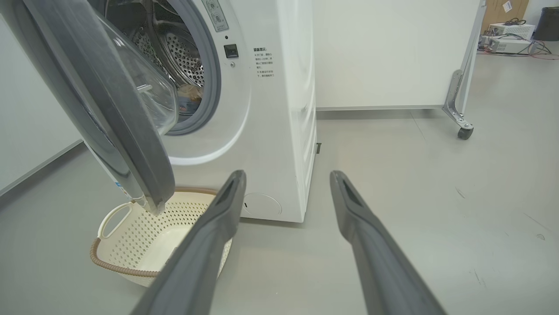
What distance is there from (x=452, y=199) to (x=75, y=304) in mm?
1084

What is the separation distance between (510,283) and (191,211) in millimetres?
799

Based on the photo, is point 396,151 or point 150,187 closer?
point 150,187

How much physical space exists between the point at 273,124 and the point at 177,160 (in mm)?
286

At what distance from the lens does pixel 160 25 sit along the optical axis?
0.709 m

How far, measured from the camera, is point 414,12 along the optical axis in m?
0.767

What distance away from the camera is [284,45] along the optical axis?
0.342 metres

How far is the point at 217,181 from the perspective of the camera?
55.9 centimetres

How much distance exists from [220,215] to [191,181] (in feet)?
1.776

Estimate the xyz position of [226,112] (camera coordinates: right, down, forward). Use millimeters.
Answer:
(-109, -124, 447)

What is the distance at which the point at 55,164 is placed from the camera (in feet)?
3.669

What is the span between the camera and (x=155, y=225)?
635 millimetres

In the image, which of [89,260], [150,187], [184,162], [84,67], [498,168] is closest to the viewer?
[84,67]

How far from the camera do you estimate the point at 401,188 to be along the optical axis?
70.4cm

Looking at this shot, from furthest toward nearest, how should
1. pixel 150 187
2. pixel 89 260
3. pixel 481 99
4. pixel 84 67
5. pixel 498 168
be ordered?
pixel 481 99 → pixel 498 168 → pixel 89 260 → pixel 150 187 → pixel 84 67

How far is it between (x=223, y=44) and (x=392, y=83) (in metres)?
0.834

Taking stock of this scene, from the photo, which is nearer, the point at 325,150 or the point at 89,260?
the point at 89,260

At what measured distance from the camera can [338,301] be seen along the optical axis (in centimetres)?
46.5

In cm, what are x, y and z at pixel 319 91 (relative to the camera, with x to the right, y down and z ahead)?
(18.6, -37.9, 101.8)

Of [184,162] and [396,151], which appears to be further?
[396,151]

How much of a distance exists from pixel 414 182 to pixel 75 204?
1278 mm

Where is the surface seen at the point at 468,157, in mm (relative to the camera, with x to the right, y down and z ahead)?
(702, -51, 778)

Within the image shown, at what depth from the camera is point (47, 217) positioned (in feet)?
2.576
